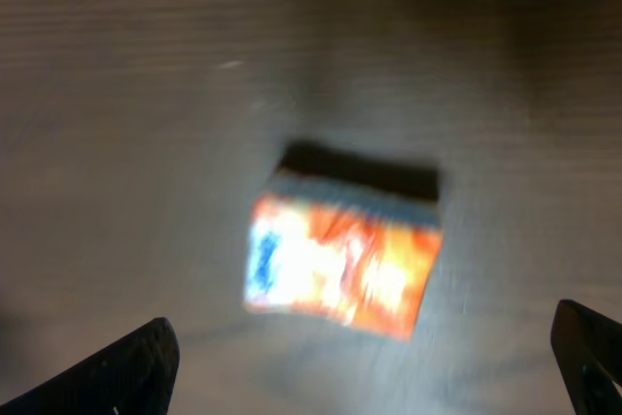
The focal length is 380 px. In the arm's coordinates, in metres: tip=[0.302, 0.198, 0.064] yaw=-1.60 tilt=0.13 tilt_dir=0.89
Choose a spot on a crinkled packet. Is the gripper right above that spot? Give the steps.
Crinkled packet: pixel (346, 236)
Where the gripper would land: (365, 267)
Gap right in the image ≈ -0.006 m
Gap up in the image ≈ 0.011 m
Image right, in the arm's axes = (cos(yaw), sin(yaw)) = (cos(-1.60), sin(-1.60)) = (-0.029, -1.000)
Image up, in the arm's axes = (-sin(yaw), cos(yaw)) = (1.000, -0.029)
Move = gap right × image right + gap up × image up = -0.006 × (-0.029, -1.000) + 0.011 × (1.000, -0.029) = (0.011, 0.006) m
Goal = tip + move = (0.302, 0.198) + (0.011, 0.006) = (0.313, 0.204) m
Length of the move = √(0.011² + 0.006²) = 0.013 m
Lined up (within 0.02 m)? 0.013 < 0.02, so yes
